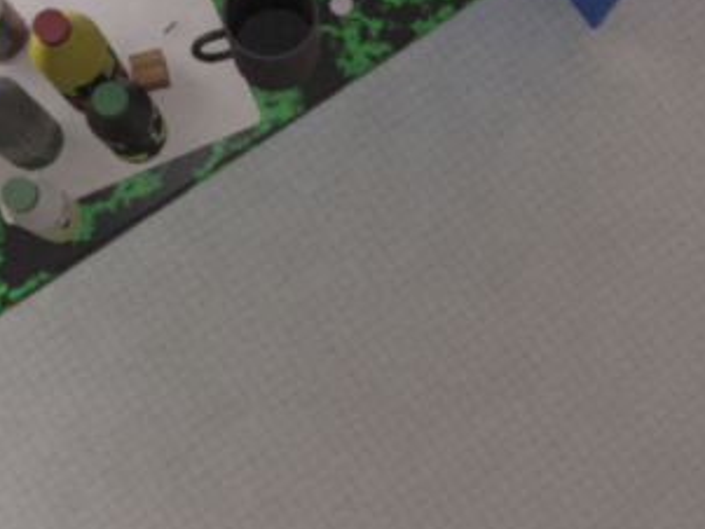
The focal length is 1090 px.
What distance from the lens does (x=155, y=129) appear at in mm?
1016

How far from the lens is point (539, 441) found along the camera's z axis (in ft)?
5.70

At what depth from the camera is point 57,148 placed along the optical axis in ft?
3.48

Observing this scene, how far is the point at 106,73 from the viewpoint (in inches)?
38.78

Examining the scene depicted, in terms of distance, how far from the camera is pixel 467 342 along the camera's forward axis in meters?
1.75

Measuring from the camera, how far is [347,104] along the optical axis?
1.78 m

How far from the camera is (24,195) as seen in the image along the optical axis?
0.92 m

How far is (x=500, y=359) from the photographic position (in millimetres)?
1749
